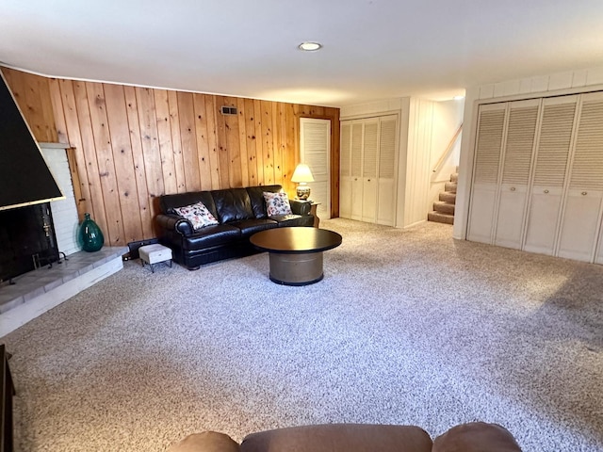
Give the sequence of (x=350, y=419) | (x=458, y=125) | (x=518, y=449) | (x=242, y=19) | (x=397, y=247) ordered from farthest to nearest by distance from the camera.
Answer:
(x=458, y=125) > (x=397, y=247) > (x=242, y=19) > (x=350, y=419) > (x=518, y=449)

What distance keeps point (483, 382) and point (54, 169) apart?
14.3 feet

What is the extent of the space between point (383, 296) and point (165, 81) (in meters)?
3.47

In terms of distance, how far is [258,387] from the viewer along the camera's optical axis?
1974mm

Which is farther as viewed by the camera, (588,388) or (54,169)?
(54,169)

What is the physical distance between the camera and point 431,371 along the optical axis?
82.4 inches

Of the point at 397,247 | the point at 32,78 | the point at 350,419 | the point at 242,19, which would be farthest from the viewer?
the point at 397,247

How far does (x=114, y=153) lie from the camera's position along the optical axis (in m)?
4.05

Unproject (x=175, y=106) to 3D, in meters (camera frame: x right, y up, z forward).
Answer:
(-1.70, 1.61, 4.44)

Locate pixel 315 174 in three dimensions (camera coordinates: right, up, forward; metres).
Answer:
(0.26, 0.99, 6.34)

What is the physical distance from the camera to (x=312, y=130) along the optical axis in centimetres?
612

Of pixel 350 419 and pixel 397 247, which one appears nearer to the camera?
pixel 350 419

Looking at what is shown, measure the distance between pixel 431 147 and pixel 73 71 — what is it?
535cm

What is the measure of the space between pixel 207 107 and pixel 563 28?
13.2 ft

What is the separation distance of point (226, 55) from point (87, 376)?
2658mm

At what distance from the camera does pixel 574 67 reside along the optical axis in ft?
11.7

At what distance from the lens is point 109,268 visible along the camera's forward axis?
3801 mm

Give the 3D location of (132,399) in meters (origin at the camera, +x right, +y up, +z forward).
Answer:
(-0.97, -1.00, 1.88)

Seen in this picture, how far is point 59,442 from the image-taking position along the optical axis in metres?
1.62

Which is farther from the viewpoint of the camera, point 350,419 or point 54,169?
point 54,169

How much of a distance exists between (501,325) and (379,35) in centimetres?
242

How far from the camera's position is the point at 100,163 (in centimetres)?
397

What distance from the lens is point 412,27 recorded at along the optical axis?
7.45 ft
